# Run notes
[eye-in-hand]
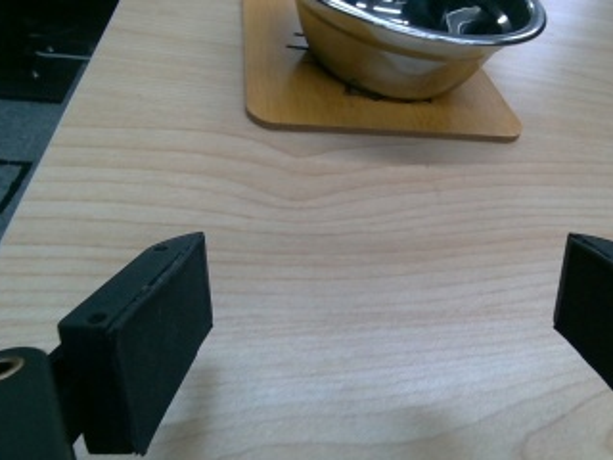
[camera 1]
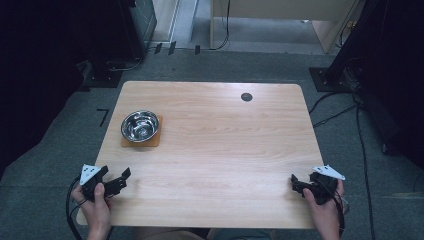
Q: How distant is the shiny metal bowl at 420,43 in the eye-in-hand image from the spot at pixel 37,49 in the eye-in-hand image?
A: Approx. 58.8 inches
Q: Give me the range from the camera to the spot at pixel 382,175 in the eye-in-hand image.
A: Approx. 6.8 inches
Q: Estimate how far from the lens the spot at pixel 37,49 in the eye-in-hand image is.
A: Approx. 51.4 inches
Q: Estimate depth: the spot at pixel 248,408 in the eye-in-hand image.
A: Approx. 4.3 inches
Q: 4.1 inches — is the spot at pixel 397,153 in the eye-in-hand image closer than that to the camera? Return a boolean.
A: False
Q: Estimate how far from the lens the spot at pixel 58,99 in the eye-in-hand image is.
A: Approx. 46.7 inches
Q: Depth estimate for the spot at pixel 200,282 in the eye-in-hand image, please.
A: Approx. 3.6 inches
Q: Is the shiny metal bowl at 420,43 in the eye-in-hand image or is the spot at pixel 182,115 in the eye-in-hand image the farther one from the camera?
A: The spot at pixel 182,115 in the eye-in-hand image
